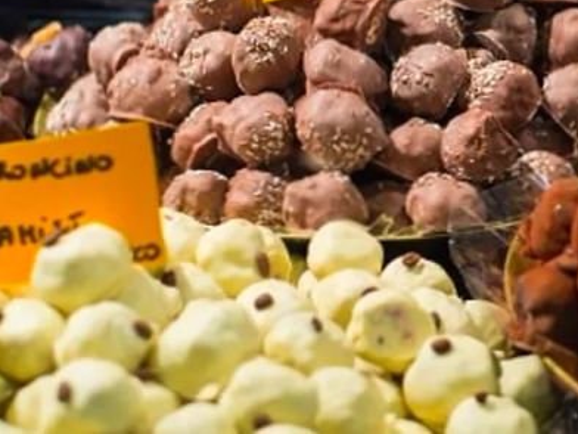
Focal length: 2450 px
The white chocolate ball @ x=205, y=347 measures 2.9 cm across.
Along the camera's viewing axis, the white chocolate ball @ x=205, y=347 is 65.6 cm out.
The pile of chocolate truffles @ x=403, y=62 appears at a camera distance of 86.4 cm.
